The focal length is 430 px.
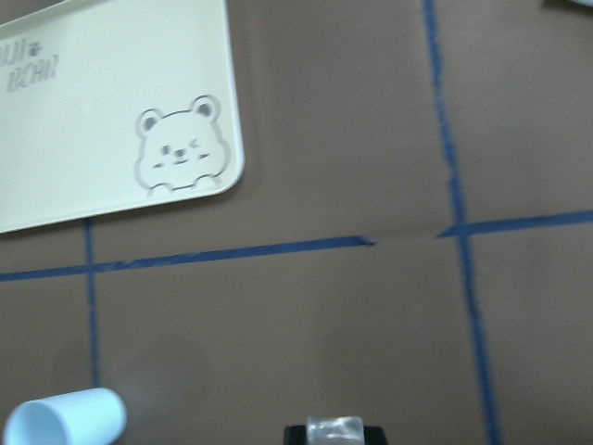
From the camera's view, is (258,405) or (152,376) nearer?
(258,405)

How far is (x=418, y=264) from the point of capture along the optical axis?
372mm

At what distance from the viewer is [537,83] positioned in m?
0.36

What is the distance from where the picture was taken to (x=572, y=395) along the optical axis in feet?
1.08

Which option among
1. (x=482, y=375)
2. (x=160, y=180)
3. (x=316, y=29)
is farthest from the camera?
(x=160, y=180)

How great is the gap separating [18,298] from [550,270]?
1.853 feet

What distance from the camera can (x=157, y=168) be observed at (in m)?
0.46

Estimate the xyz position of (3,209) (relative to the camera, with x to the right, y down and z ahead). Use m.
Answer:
(-0.364, -0.014, 0.528)

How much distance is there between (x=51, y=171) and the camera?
1.671 ft

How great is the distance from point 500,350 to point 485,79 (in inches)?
9.00

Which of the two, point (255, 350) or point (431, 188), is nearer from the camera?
point (431, 188)

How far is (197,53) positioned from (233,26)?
48 millimetres

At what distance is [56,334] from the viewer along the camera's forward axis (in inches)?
19.22

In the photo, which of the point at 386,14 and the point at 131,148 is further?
the point at 131,148

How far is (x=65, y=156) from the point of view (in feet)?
1.66

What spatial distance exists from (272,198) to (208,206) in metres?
0.07

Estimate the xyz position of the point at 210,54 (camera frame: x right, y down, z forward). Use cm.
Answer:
(-9.2, -17.7, 45.6)

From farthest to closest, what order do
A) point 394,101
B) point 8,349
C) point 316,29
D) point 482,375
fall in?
point 8,349 → point 316,29 → point 394,101 → point 482,375

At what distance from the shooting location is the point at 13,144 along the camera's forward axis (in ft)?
1.75

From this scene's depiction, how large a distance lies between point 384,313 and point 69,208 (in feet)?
1.22

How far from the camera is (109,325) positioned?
1.531 ft

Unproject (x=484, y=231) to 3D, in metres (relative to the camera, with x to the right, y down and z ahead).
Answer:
(0.156, 0.009, 0.359)

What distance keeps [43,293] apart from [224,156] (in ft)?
0.90
